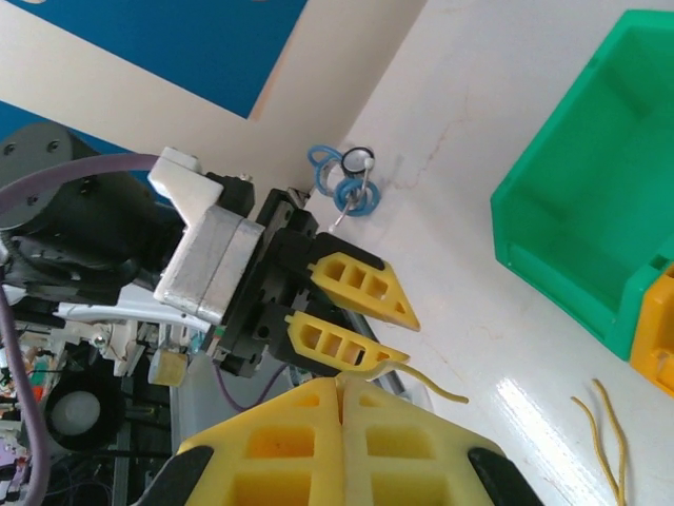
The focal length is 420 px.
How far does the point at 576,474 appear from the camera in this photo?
0.277 meters

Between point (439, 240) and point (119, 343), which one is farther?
point (119, 343)

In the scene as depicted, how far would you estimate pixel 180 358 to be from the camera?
3.042ft

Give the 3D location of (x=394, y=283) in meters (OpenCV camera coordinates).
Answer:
(0.031, 0.016, 0.217)

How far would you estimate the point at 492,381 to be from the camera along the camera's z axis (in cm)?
34.4

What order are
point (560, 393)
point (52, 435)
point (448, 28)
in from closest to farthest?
point (560, 393)
point (448, 28)
point (52, 435)

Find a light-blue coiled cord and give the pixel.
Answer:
[342, 185]

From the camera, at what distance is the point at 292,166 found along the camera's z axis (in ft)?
2.398

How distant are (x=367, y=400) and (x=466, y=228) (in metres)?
0.356

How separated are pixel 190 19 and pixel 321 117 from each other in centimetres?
24.1

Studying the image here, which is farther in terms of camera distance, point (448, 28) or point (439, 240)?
point (448, 28)

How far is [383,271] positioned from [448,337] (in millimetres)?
205

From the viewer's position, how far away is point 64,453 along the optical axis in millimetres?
632

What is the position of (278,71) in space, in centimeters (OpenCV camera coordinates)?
(-8.6, -27.7, 62.8)

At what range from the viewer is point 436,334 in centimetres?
40.3

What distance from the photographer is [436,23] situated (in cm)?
54.2

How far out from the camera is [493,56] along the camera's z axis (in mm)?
444

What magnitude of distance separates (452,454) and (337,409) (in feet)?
0.073
